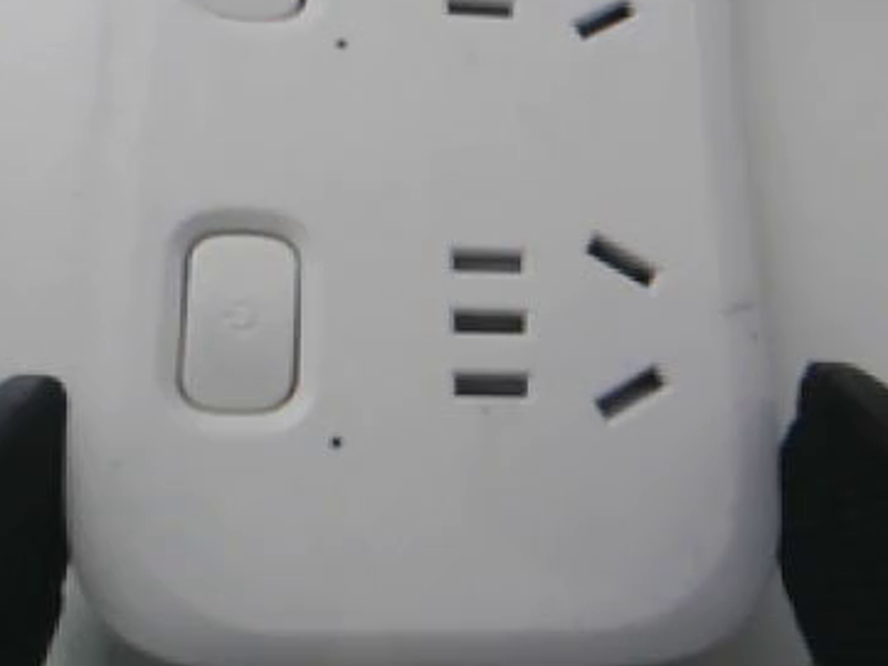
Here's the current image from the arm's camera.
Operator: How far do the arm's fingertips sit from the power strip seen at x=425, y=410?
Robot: approx 0.010 metres
